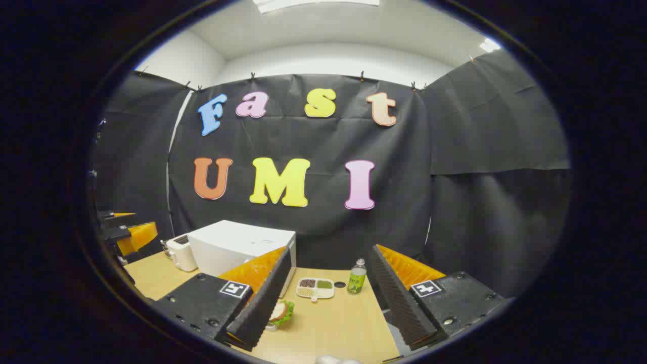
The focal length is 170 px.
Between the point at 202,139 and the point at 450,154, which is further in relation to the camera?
the point at 202,139

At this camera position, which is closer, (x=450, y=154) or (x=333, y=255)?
(x=450, y=154)

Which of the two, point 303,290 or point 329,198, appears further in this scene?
point 329,198

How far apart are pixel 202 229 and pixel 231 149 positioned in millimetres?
584

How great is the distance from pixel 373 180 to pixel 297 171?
0.43 metres

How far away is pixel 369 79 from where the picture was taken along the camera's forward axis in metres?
0.91

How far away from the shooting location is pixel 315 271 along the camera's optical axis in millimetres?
770

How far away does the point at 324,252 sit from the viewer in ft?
2.87

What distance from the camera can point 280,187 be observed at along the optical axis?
2.935 feet

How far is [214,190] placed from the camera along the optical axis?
86.8 centimetres

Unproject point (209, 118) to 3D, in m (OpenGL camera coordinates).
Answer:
(-0.863, 0.571, -0.866)

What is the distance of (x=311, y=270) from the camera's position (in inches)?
30.44

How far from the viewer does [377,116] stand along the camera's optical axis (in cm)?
90.0

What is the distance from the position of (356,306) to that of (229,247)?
549mm

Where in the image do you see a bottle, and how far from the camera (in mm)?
(357, 276), 529 mm

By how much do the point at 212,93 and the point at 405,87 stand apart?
1.53 m

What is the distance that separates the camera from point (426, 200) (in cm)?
83.7

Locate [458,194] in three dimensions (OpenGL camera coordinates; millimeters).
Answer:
(672, -45, -617)
